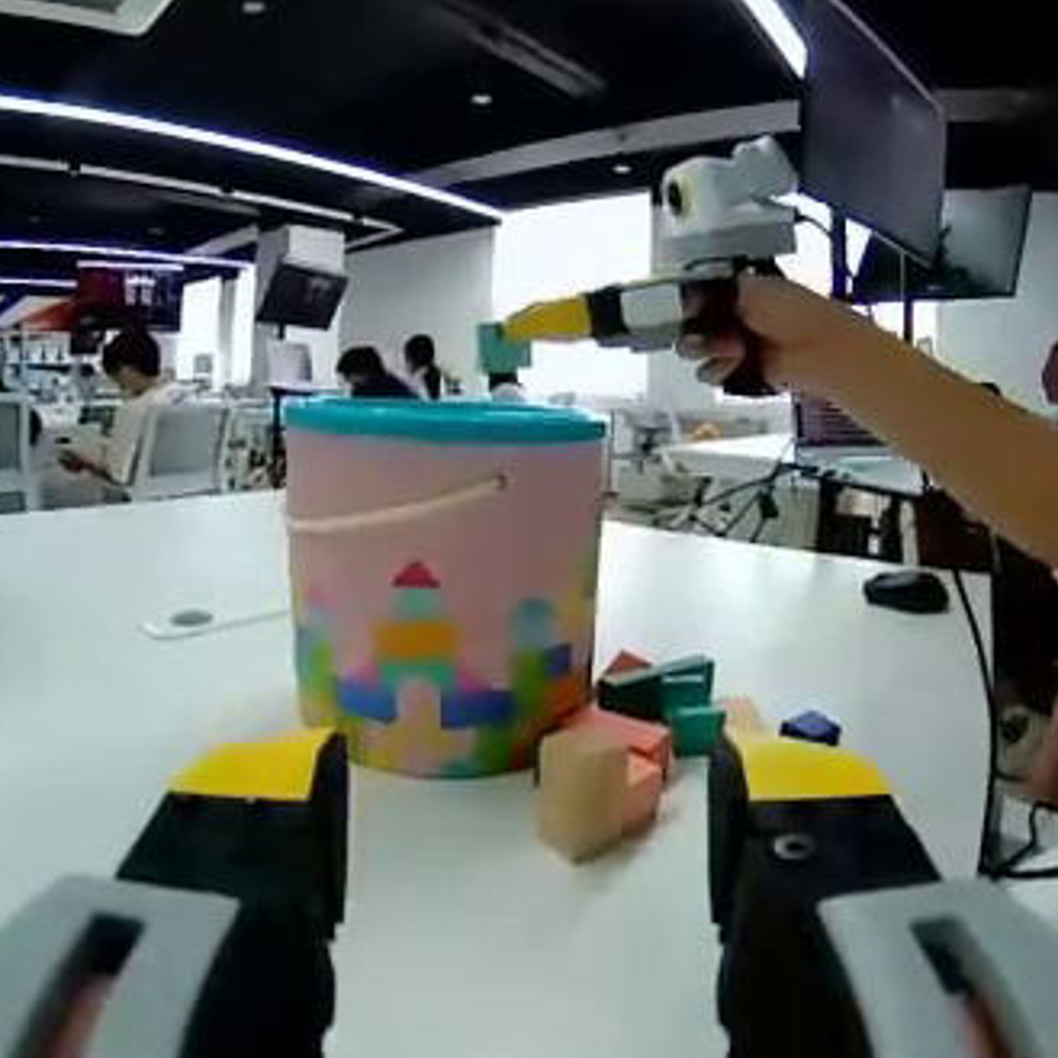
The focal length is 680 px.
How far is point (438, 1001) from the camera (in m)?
0.18
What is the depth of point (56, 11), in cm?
188.6
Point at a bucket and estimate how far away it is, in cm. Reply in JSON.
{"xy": [442, 516], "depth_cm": 33.0}
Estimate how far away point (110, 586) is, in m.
0.61
